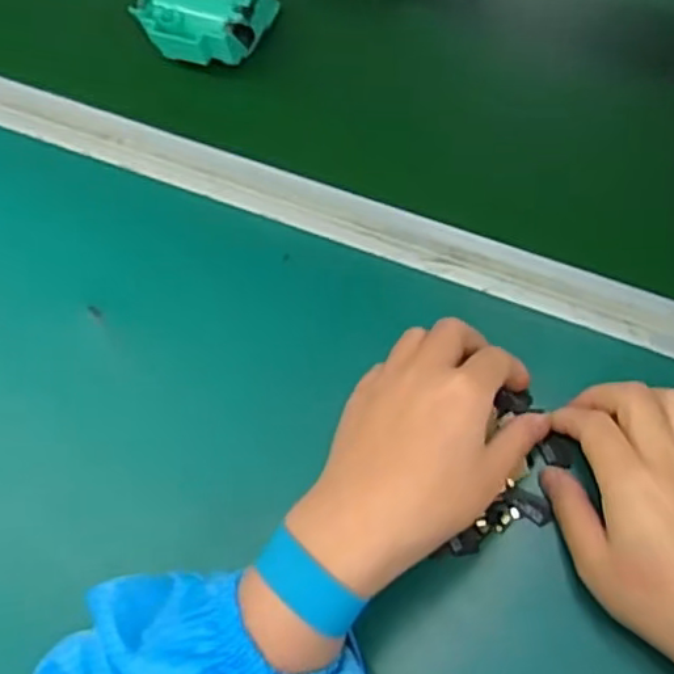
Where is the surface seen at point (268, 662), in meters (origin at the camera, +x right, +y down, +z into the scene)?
(-0.026, 0.133, 0.347)

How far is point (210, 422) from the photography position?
0.481 m

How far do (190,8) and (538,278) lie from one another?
29.7 centimetres

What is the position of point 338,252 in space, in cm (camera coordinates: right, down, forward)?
(0.4, -5.2, 50.6)

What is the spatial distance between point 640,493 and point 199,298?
0.283 m

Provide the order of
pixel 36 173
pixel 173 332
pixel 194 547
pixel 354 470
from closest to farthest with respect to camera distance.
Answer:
1. pixel 354 470
2. pixel 194 547
3. pixel 173 332
4. pixel 36 173

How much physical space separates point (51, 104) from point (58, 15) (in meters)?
0.198

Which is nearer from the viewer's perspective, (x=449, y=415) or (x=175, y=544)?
(x=449, y=415)

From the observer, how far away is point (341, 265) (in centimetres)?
50.1

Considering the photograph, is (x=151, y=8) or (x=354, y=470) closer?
(x=354, y=470)

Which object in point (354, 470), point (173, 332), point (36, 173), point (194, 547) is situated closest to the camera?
point (354, 470)

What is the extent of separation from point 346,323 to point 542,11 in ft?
0.940

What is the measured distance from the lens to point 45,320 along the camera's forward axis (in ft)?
1.702

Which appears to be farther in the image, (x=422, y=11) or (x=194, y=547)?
(x=422, y=11)

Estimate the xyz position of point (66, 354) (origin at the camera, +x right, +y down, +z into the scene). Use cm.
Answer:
(-15.3, 1.0, 50.9)

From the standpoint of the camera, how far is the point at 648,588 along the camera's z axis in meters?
0.355

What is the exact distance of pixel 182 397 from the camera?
1.606 feet

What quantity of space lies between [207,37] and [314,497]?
0.334m

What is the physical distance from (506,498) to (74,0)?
564mm

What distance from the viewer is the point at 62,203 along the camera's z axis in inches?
21.59

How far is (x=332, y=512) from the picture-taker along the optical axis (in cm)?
35.9

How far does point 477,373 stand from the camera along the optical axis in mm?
390

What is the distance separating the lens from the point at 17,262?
53.3 cm
